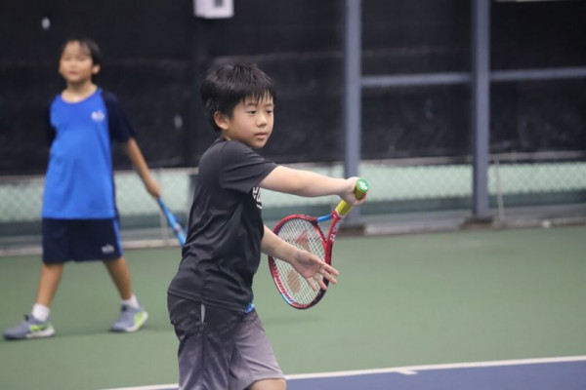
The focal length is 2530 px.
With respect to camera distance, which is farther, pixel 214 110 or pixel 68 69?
pixel 68 69

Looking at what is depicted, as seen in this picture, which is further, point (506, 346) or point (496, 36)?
point (496, 36)

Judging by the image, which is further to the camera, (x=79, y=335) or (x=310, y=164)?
(x=310, y=164)

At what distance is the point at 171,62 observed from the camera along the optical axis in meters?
17.4

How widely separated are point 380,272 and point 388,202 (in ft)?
10.7

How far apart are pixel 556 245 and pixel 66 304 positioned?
4.44m

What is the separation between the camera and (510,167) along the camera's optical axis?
61.8ft

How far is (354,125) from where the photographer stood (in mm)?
17922

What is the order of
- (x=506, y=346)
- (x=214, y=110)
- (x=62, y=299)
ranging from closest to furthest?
(x=214, y=110)
(x=506, y=346)
(x=62, y=299)

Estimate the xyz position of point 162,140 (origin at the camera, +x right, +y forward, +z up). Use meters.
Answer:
(-0.90, 17.48, 0.37)

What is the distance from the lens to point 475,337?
11.8m

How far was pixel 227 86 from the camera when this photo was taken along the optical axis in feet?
23.4

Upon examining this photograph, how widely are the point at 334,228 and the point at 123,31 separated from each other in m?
9.77

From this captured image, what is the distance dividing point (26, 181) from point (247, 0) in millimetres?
2008

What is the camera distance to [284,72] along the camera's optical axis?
58.4 ft

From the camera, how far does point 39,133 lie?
17.0 m

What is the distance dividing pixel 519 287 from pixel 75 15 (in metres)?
4.20

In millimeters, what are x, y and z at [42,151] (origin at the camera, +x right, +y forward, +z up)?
(-1689, 17078, 293)

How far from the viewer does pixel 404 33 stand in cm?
1812

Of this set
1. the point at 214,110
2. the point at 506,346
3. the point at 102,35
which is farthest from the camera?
the point at 102,35

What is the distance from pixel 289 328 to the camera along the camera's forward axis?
1234cm

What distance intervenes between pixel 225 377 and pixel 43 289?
15.7ft

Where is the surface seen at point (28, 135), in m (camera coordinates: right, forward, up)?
(-1.77, 16.98, 0.40)
